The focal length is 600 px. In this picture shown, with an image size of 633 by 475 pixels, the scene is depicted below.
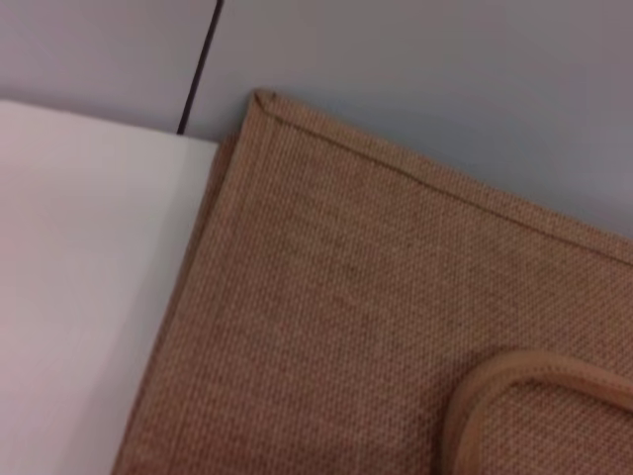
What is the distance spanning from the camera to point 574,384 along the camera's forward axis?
0.287m

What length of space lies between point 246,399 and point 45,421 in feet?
0.240

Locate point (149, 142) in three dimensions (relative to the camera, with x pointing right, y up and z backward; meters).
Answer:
(-0.079, 0.048, -0.298)

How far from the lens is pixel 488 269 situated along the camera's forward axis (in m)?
0.309

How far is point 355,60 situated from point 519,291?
0.474 feet

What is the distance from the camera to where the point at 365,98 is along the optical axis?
12.63 inches

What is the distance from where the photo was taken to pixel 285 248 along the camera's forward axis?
0.898 feet

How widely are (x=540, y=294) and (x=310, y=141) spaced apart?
0.143 m

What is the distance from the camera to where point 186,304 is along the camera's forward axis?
0.246m

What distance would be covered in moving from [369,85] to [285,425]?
0.178 m

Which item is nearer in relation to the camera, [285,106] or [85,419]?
[85,419]

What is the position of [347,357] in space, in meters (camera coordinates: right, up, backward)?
(0.016, -0.050, -0.258)

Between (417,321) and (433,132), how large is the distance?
11.4 centimetres

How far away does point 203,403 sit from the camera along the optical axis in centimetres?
23.0

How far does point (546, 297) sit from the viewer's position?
1.029ft

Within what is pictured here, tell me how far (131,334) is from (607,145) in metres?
0.279

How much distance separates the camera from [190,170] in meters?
0.297

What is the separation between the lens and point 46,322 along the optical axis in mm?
240

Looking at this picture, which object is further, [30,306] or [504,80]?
[504,80]

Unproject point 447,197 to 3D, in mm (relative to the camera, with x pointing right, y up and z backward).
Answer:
(74, 23, -324)

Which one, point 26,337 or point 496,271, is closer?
point 26,337
